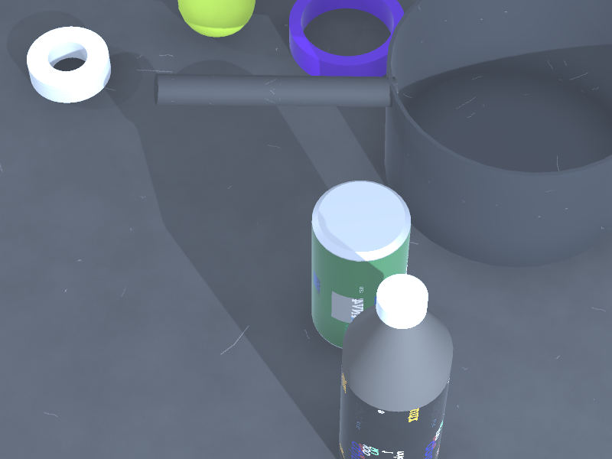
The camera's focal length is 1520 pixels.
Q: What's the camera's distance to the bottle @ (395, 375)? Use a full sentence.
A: The depth of the bottle @ (395, 375) is 907 mm.
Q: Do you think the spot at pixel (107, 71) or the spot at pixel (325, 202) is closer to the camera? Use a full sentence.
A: Comparing how far the spot at pixel (107, 71) and the spot at pixel (325, 202) are from the camera, the nearer is the spot at pixel (325, 202).
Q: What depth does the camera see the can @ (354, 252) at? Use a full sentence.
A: The z-distance from the camera to the can @ (354, 252) is 991 mm.
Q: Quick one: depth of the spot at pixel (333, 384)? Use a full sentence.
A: The distance from the camera to the spot at pixel (333, 384) comes out to 1073 mm.
